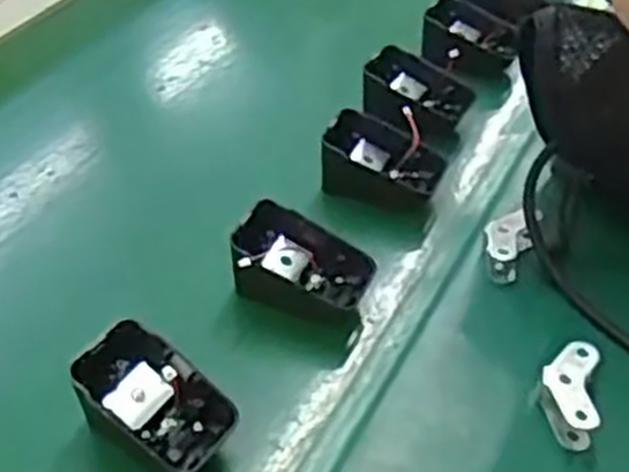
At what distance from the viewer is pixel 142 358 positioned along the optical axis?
1.258ft

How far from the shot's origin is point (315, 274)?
0.453 metres

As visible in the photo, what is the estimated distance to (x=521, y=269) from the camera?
1.545ft

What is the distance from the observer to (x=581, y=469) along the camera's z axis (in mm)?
392

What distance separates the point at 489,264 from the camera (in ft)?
1.550

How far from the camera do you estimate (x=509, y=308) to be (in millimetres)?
448

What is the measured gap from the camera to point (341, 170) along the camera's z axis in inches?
20.05

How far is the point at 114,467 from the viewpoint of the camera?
37.6 centimetres

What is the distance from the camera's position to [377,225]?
0.518 meters
